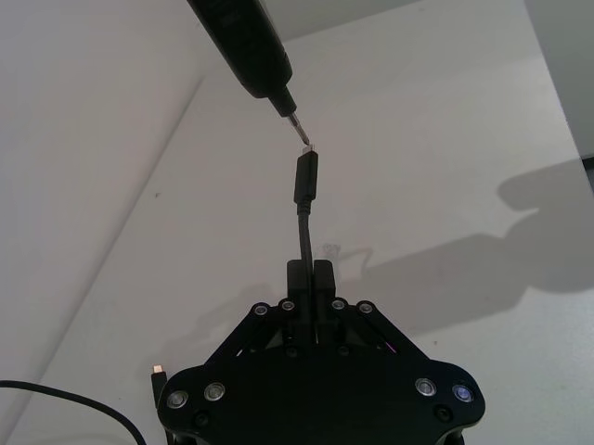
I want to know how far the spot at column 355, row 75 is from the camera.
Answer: 53.3 centimeters
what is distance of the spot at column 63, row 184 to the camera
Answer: 49.0 centimeters
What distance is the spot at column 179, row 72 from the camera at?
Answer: 71.3 centimeters
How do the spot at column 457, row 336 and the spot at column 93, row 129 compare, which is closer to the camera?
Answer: The spot at column 457, row 336
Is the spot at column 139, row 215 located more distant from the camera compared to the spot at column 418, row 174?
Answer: Yes
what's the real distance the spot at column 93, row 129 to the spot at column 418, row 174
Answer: 45.9 centimeters
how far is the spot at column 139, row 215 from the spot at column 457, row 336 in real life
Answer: 46.2 centimeters
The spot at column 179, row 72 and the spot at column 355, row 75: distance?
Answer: 37.2 centimeters
